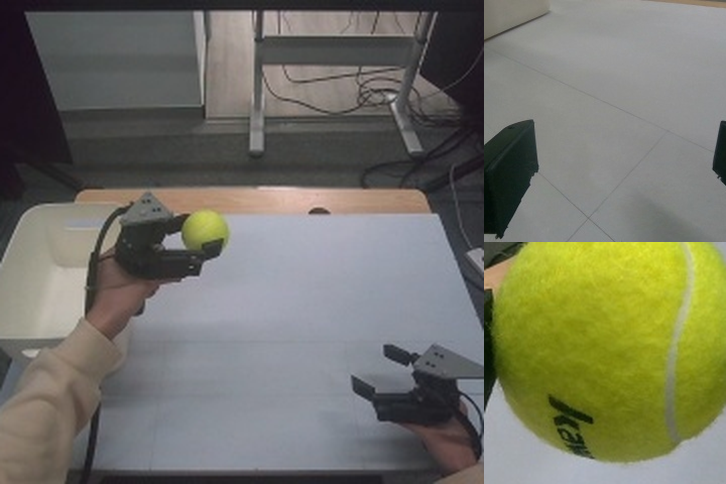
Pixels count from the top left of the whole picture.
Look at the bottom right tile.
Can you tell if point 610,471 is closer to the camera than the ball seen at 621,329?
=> no
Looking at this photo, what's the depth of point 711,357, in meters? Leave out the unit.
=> 0.085
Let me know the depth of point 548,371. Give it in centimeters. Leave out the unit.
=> 8.7
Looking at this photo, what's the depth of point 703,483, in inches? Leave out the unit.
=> 11.9
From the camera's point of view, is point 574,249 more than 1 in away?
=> yes
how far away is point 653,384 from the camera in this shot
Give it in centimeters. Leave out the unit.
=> 8.2
